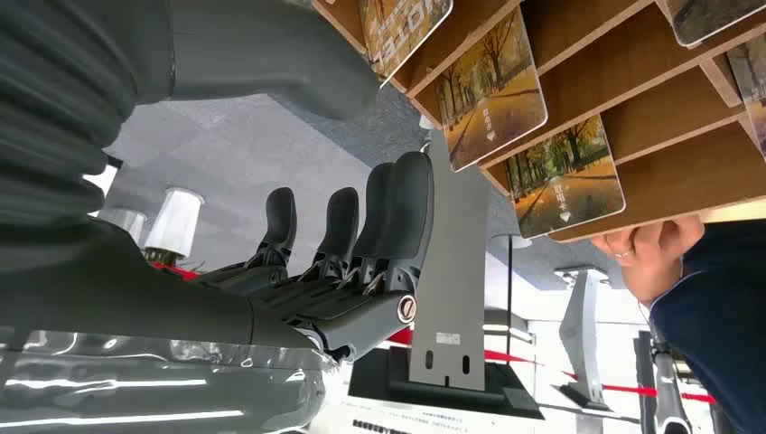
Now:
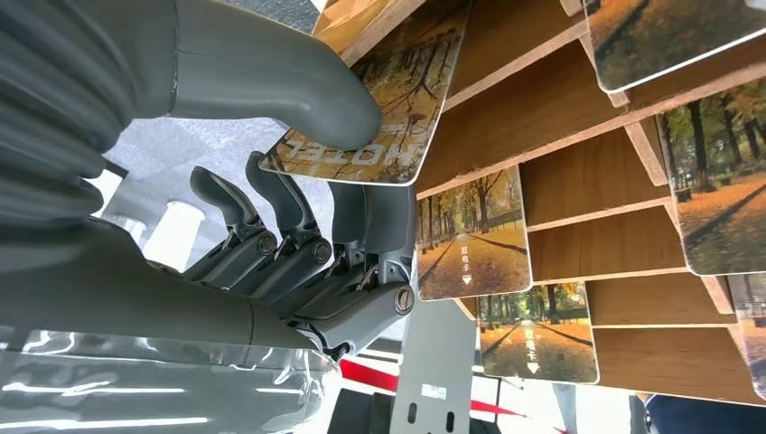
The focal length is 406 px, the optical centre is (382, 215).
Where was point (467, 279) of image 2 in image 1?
[491, 136]
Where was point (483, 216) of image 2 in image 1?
[498, 76]
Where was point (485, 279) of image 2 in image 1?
[507, 129]
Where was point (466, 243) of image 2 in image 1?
[487, 105]
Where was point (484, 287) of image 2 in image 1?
[507, 136]
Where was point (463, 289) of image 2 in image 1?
[489, 146]
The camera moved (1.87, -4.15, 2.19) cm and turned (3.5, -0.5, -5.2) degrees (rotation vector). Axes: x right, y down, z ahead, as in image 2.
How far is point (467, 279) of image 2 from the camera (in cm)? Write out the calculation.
Match in image 1: (491, 136)
Lens distortion: small
Without the rotation = (491, 136) rotated by (-3.5, 0.5, 5.2) degrees = (499, 172)
Disparity in y = 172 - 279 = -107 px
Pixels from centre = 172 - 215 = -43 px
Depth = (focal length * move down - pixels from centre * move ahead) / disparity = (406 * (-4.15) - (-43) * 2.19) / (-107) = (-1684.9 - (-94.17)) / (-107) = -1590.73 / (-107) = 14.9 cm
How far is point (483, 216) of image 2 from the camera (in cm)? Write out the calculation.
Match in image 1: (498, 76)
Lens distortion: small
Without the rotation = (498, 76) rotated by (-3.5, 0.5, 5.2) degrees = (511, 114)
Disparity in y = 114 - 216 = -102 px
Pixels from centre = 114 - 215 = -101 px
Depth = (focal length * move down - pixels from centre * move ahead) / disparity = (406 * (-4.15) - (-101) * 2.19) / (-102) = (-1684.9 - (-221.19)) / (-102) = -1463.71 / (-102) = 14.4 cm
